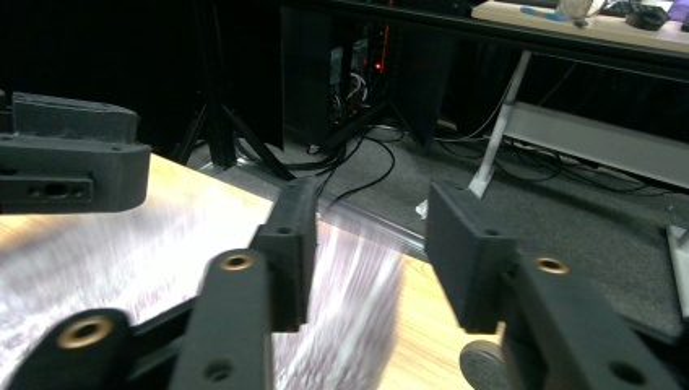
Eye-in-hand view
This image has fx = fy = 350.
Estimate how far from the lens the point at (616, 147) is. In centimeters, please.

That's 125.5 cm.

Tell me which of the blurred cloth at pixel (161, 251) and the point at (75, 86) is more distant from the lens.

I'd go with the point at (75, 86).

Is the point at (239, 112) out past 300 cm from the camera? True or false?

False

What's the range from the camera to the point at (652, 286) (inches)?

I'd estimate 45.8 in.

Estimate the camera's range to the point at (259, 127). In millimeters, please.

Approximately 1541 mm.

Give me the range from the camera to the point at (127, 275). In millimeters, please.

Close to 357 mm.

